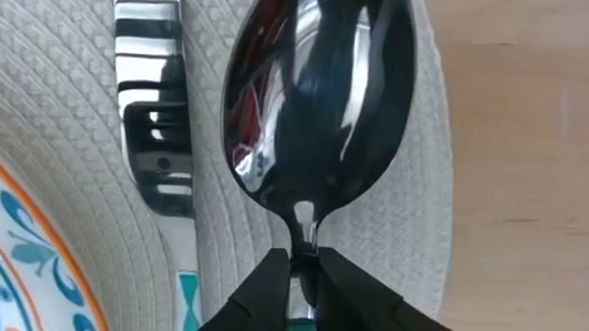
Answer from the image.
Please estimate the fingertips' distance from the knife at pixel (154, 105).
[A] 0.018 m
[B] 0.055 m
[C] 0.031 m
B
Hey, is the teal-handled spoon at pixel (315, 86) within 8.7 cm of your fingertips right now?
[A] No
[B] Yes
B
